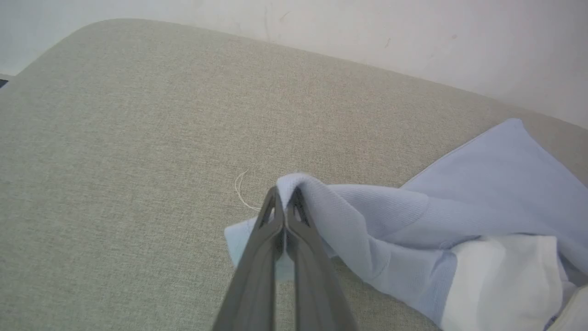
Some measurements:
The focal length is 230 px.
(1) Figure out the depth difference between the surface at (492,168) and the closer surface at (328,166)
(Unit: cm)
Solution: The surface at (492,168) is farther by 3.8 cm.
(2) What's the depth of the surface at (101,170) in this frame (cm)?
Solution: Depth: 19.3 cm.
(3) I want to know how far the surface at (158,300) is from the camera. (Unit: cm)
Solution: Its depth is about 15.1 cm.
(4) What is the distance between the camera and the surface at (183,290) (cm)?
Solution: Its depth is about 15.6 cm.
